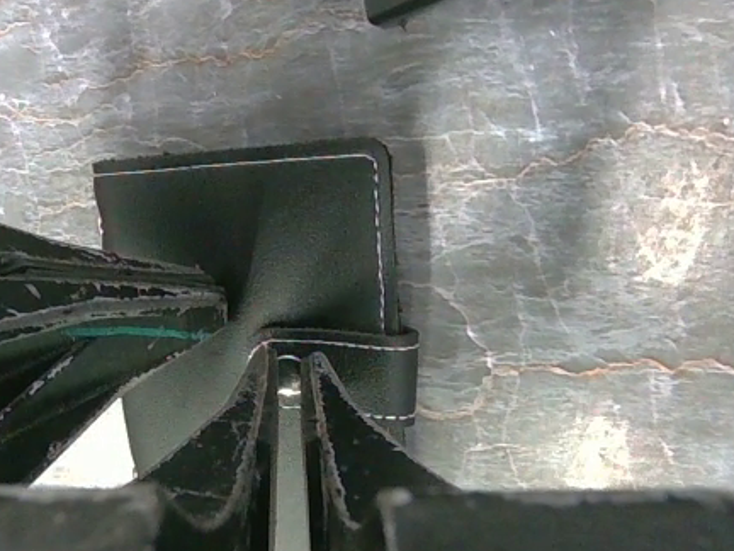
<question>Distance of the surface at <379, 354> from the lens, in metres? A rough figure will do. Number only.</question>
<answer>0.15</answer>
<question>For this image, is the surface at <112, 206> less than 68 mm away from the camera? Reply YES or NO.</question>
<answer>NO</answer>
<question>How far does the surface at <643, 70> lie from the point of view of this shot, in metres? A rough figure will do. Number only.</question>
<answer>0.14</answer>
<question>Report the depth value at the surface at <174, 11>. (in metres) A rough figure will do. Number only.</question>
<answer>0.16</answer>
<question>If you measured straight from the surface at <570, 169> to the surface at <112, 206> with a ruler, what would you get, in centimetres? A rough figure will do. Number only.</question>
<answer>11</answer>
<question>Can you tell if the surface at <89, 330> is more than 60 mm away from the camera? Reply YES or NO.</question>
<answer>YES</answer>
